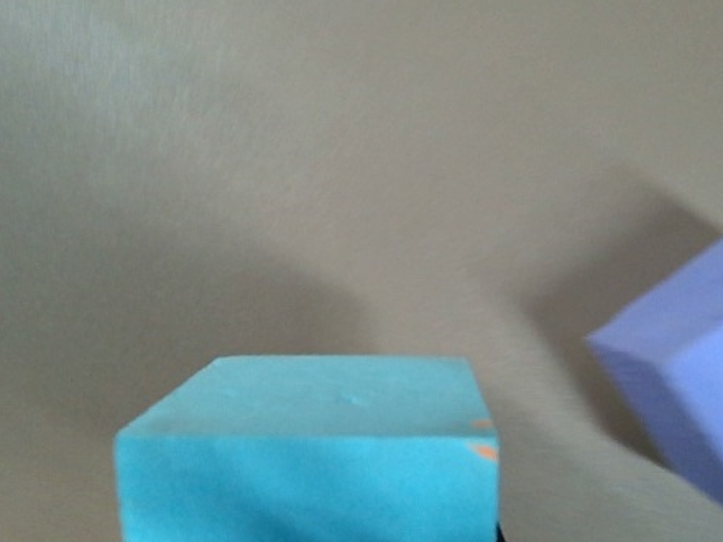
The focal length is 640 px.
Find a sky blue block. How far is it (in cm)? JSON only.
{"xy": [309, 498], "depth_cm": 9.6}
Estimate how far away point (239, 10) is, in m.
0.21
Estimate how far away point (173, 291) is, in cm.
21.1
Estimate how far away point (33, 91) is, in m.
0.21
